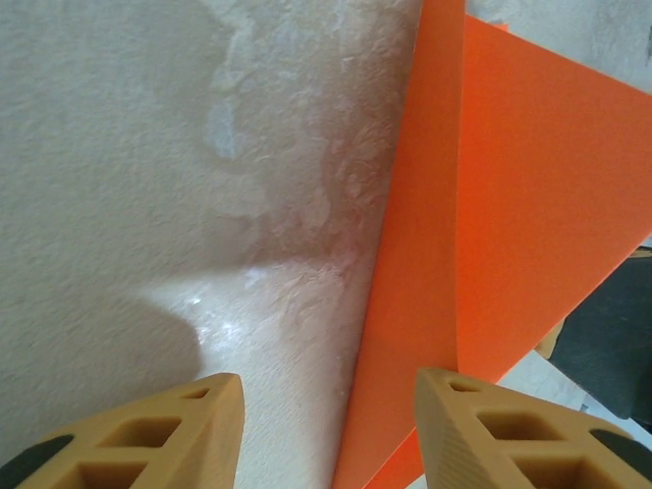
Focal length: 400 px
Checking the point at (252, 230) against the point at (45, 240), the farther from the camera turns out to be the point at (252, 230).
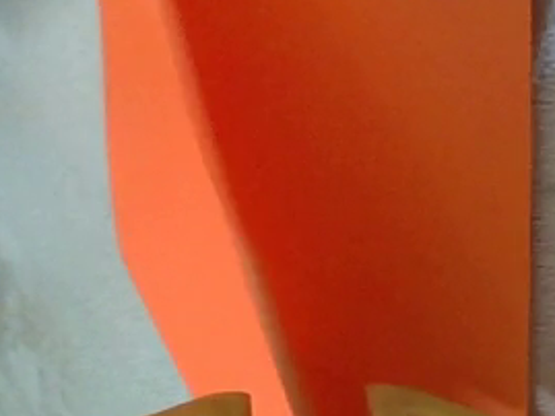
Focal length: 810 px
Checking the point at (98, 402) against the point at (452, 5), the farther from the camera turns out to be the point at (98, 402).
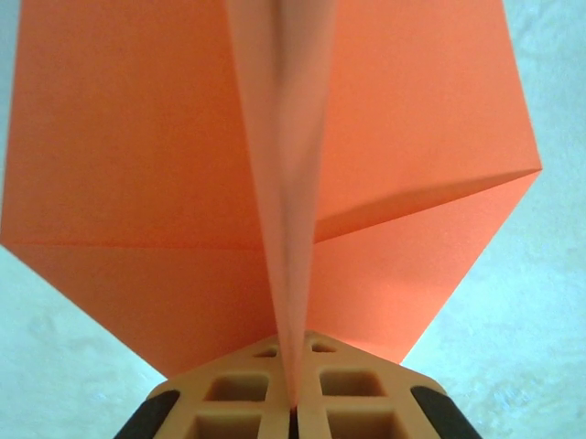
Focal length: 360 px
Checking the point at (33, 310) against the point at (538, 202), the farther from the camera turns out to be the point at (538, 202).
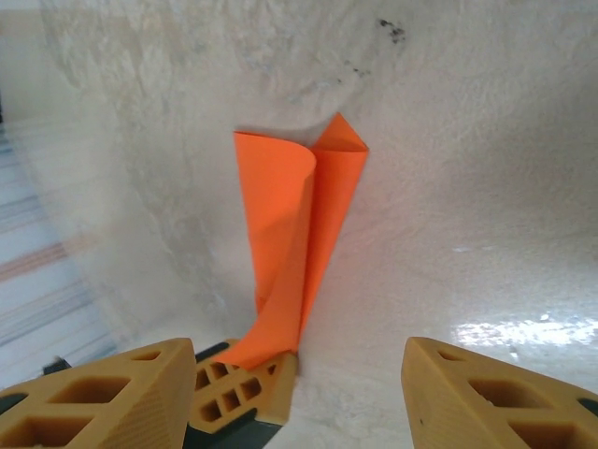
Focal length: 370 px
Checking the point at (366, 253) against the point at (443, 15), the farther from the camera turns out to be the point at (366, 253).
